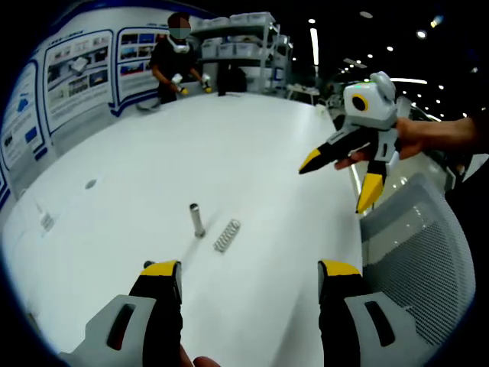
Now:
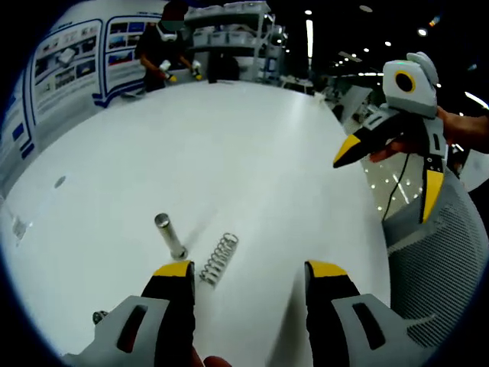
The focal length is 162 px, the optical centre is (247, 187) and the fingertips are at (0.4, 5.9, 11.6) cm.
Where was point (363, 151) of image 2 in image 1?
[324, 161]
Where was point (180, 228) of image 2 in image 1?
[200, 217]
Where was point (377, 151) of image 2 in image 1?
[340, 160]
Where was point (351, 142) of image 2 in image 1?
[313, 155]
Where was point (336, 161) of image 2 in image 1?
[301, 169]
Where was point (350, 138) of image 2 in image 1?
[313, 152]
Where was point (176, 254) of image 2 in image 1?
[198, 234]
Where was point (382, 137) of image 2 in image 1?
[343, 149]
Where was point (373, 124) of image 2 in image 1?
[334, 139]
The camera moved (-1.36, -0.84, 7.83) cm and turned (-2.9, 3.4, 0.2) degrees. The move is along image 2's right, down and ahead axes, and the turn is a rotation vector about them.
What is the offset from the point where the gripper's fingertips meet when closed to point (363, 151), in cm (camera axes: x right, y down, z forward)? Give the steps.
In image 1: (324, 161)
Lens distortion: too large to triangulate
Estimated depth ≈ 15.4 cm
Right of the camera ≈ 13.9 cm
Down from the camera ≈ -4.3 cm
Offset = (right, down, depth) - fingertips = (13.9, -4.3, 15.4) - (0.4, 5.9, 11.6) = (13.5, -10.2, 3.8) cm
Between the fingers? no
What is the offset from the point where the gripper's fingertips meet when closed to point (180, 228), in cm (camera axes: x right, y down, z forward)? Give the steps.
In image 1: (200, 217)
Lens distortion: too large to triangulate
Estimated depth ≈ 15.9 cm
Right of the camera ≈ -7.1 cm
Down from the camera ≈ 4.4 cm
Offset = (right, down, depth) - fingertips = (-7.1, 4.4, 15.9) - (0.4, 5.9, 11.6) = (-7.5, -1.5, 4.3) cm
Between the fingers? no
